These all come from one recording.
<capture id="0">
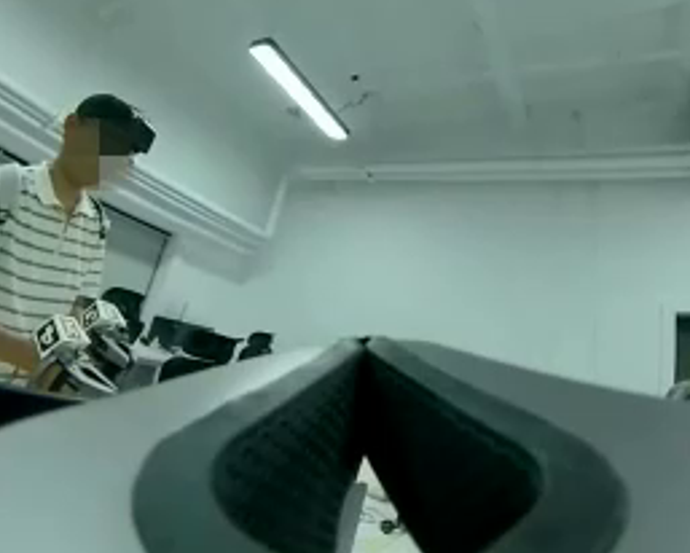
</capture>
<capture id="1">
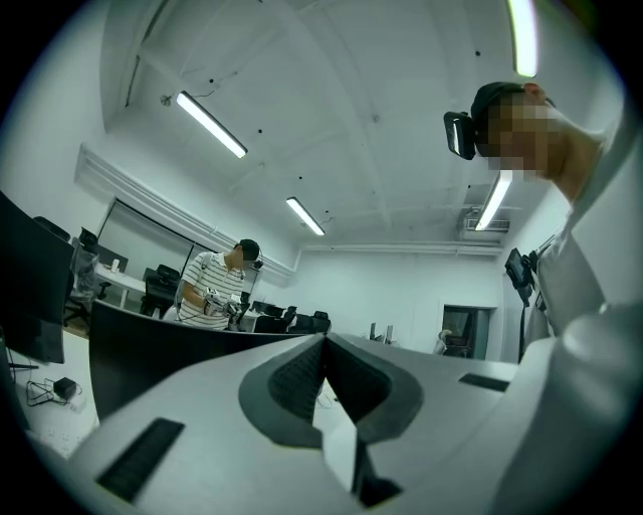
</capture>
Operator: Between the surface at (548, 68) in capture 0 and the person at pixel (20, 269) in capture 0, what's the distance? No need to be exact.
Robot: 3.1 m.
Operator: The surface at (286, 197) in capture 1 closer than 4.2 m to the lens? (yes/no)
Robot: Yes.
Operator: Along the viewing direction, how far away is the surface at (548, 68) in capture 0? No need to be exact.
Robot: 2.4 m.
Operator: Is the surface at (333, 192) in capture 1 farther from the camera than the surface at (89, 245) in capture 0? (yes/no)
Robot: Yes.
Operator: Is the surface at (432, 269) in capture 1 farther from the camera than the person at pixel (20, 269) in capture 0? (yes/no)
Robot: Yes.
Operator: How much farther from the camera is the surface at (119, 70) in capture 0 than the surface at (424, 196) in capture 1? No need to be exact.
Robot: 0.4 m.
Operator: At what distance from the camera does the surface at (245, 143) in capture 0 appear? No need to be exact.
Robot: 4.1 m.
